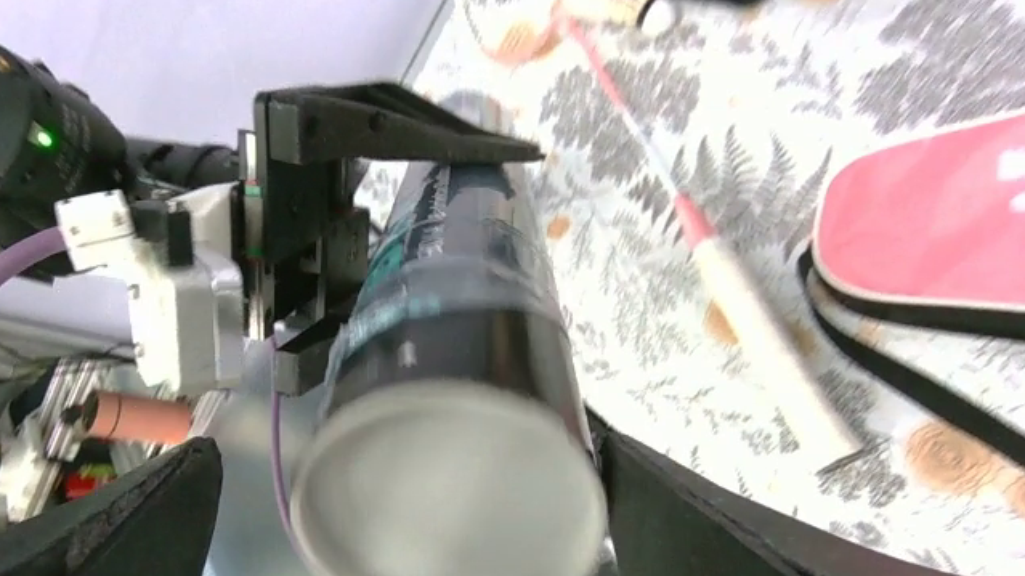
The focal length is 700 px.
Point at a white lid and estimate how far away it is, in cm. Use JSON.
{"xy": [449, 507], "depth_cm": 14.3}
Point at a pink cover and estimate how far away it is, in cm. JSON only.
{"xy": [952, 217], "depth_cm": 37.3}
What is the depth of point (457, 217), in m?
0.22
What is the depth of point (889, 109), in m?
0.42
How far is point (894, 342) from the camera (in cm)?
39.6
